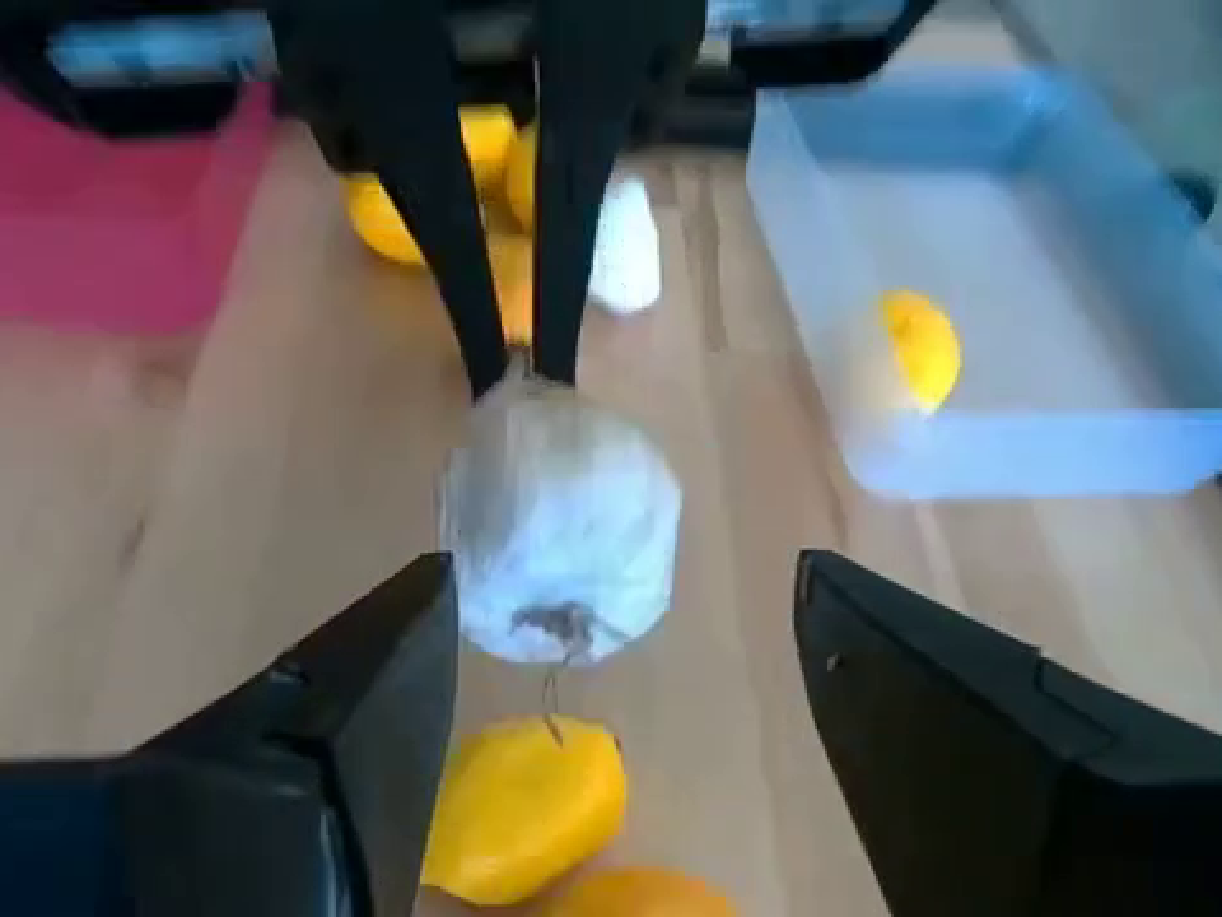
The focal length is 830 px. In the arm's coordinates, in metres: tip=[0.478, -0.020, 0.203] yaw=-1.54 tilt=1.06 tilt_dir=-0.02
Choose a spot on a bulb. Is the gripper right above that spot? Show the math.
Bulb: at (563, 520)
Spot straight below the gripper: (522, 885)
Gap right in the picture ≈ -0.006 m, after correcting for the viewing angle (in raw pixels, the point is right of the landing spot)
Gap up in the picture ≈ 0.018 m
Picture right, in the arm's axes = (cos(yaw), sin(yaw)) = (cos(-1.54), sin(-1.54)) = (0.031, -1.000)
Picture up, in the arm's axes = (-sin(yaw), cos(yaw)) = (1.000, 0.031)
Move = gap right × picture right + gap up × picture up = -0.006 × (0.031, -1.000) + 0.018 × (1.000, 0.031) = (0.018, 0.007) m
Target = tip + move = (0.478, -0.020) + (0.018, 0.007) = (0.496, -0.013) m
Length of the move = √(0.018² + 0.007²) = 0.019 m
Lined up (within 0.02 m)? 0.019 < 0.02, so yes
